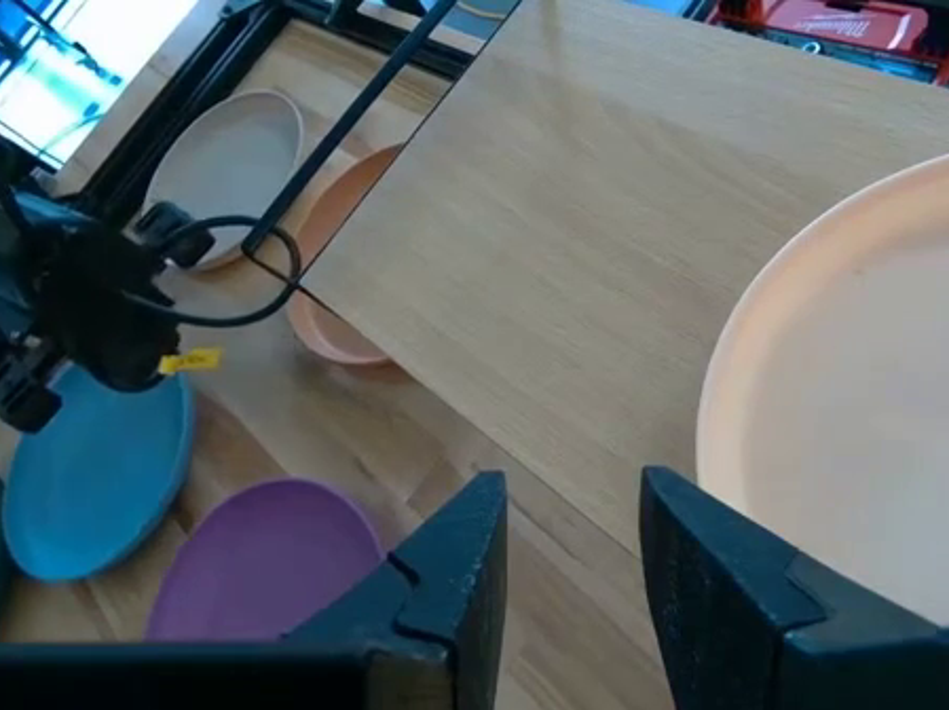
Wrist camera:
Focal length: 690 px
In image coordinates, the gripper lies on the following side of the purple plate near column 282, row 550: right.
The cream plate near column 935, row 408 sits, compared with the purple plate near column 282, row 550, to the right in the photo.
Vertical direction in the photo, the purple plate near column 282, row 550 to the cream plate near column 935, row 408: up.
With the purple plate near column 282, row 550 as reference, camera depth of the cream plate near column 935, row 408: closer.
